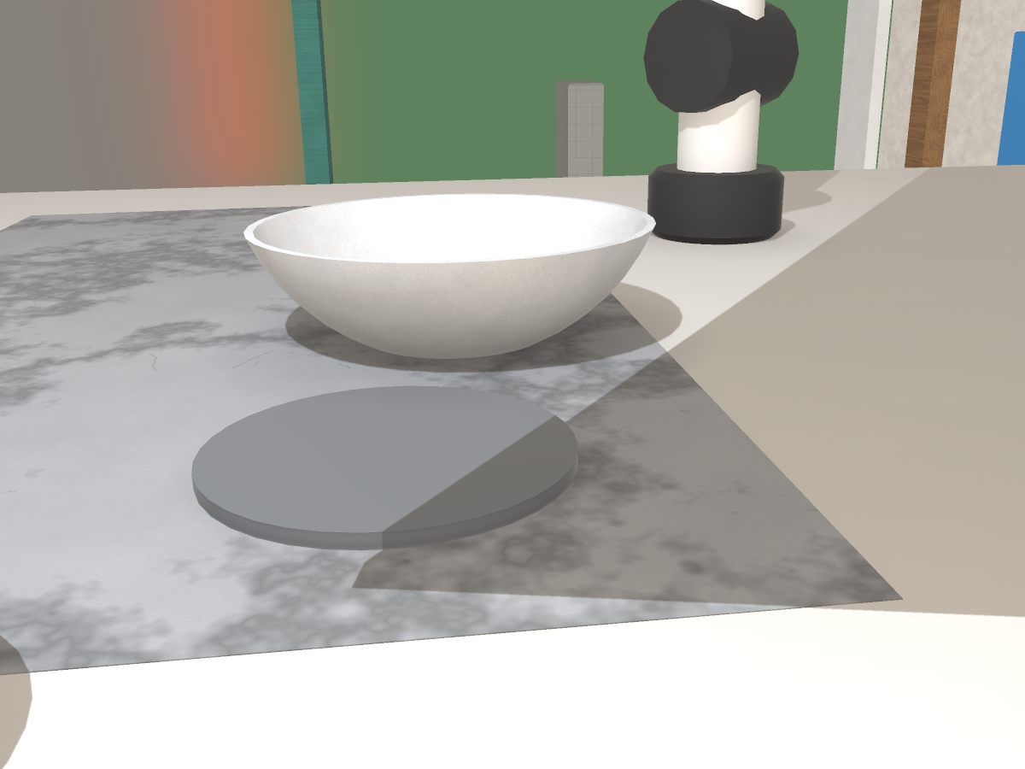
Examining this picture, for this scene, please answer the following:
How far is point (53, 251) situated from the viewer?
527mm

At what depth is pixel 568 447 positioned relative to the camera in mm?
249

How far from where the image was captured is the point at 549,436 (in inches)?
10.09

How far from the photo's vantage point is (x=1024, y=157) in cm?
287.4

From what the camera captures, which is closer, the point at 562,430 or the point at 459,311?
the point at 562,430

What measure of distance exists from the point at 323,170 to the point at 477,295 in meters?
2.20

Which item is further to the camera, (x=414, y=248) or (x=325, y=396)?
(x=414, y=248)

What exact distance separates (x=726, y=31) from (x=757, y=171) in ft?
0.25

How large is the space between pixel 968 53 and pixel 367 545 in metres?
5.24

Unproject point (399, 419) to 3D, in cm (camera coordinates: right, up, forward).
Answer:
(-3.0, -0.9, 27.0)

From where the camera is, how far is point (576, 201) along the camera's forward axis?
400 mm

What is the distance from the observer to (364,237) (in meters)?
0.40

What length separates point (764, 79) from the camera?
507 millimetres

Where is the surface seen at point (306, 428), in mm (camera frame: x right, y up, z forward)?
(-54, -12, 264)

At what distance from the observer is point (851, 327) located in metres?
0.36

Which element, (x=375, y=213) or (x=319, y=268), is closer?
(x=319, y=268)

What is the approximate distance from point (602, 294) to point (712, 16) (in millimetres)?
222
